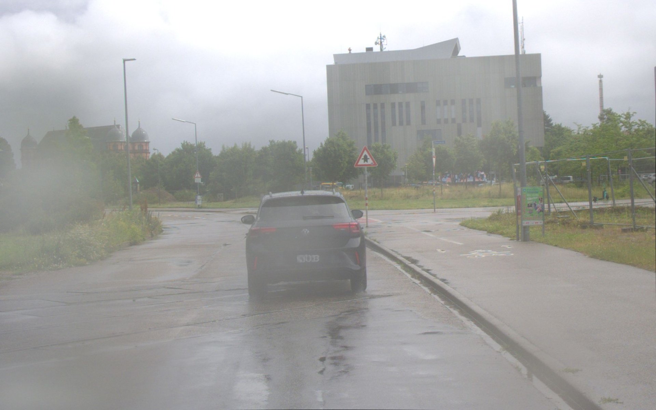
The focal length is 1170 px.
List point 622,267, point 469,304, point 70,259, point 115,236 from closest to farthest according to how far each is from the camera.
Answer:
point 469,304 → point 622,267 → point 70,259 → point 115,236

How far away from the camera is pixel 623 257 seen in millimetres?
19840

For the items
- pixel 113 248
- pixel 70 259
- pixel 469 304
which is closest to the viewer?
pixel 469 304

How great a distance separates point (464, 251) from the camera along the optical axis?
24592 mm

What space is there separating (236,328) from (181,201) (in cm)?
191

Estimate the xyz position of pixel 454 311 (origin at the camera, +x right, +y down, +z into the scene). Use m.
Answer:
(1.58, 1.35, 14.36)

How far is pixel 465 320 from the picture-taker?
13.4 m

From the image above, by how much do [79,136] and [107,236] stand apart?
2232 centimetres

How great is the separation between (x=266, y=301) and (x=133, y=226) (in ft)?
82.6

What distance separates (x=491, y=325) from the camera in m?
12.8

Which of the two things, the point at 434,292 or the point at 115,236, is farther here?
the point at 115,236

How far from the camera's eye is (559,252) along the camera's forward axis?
22.5 metres

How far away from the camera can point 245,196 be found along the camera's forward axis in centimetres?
1631

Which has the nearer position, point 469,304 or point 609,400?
point 609,400

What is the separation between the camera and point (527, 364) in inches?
397

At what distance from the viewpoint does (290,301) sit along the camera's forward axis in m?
16.4

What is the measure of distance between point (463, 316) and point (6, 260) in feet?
53.2

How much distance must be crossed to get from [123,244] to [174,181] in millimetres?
20874

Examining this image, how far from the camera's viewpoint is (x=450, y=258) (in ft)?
75.4

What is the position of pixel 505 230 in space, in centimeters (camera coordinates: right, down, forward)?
(491, 80, 3194)

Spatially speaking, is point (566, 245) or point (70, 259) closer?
point (566, 245)

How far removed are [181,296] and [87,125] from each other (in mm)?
40243

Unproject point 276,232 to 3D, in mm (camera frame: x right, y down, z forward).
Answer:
(-683, 437, 16372)
